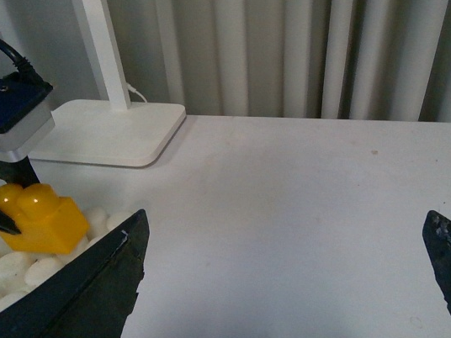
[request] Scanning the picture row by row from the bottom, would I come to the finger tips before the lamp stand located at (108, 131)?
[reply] yes
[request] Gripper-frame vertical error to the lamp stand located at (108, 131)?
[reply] 14.9 cm down
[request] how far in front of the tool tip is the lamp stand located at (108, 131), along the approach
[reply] ~33.5 cm
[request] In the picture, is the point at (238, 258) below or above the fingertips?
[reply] below
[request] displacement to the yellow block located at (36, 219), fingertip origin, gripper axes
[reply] 16.7 cm left, 10.1 cm down and 10.8 cm forward
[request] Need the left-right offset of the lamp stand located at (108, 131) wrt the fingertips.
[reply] 20.9 cm left
